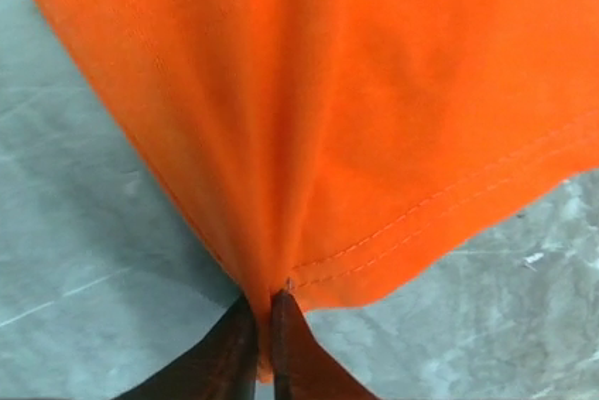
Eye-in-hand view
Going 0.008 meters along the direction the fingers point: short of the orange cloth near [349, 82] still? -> yes
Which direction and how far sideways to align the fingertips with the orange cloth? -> Around 0.019 meters to the right.
